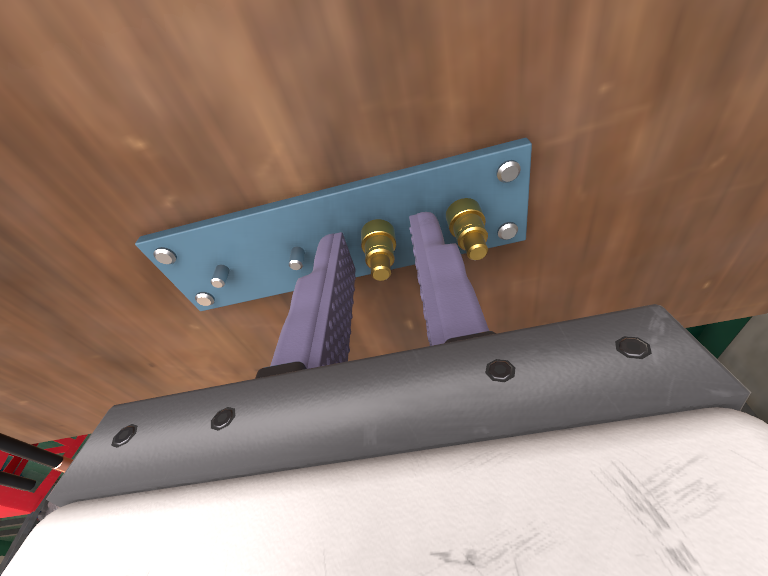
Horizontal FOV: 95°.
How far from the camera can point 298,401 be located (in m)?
0.06

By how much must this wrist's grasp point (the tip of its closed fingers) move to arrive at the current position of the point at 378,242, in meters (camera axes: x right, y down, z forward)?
(-0.001, 0.000, -0.008)

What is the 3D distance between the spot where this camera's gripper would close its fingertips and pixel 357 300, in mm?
55

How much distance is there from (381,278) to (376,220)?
0.03 metres

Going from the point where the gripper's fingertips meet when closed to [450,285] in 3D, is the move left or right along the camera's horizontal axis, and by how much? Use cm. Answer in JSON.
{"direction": "right", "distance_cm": 2.0}

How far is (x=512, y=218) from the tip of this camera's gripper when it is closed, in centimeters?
6.0

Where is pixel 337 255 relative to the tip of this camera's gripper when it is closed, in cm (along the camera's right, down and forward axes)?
(-1.6, 0.7, -2.0)

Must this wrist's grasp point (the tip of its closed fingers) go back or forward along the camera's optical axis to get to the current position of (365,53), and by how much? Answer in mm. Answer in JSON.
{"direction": "back", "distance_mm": 38}

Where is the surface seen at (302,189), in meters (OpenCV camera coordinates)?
(-0.034, -0.041, 0.147)

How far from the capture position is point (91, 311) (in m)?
0.19

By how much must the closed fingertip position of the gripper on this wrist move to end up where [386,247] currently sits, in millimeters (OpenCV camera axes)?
(2, 3, -9)

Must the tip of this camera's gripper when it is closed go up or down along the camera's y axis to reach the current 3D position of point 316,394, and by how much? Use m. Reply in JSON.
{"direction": "down", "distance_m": 0.038}

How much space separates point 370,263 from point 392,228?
0.02 m

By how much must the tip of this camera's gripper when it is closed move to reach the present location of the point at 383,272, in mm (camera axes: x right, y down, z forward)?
(1, 13, -13)

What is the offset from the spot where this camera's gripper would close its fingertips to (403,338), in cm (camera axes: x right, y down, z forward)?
(1.4, 5.1, 7.5)

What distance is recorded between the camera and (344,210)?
149 mm

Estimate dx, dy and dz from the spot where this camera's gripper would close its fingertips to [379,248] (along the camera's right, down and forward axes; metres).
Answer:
(-0.001, 0.003, -0.010)

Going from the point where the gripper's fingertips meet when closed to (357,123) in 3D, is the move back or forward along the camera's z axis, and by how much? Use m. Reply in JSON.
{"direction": "back", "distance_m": 0.022}

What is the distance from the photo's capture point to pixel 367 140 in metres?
0.13

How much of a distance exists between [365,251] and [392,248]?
0.44 inches
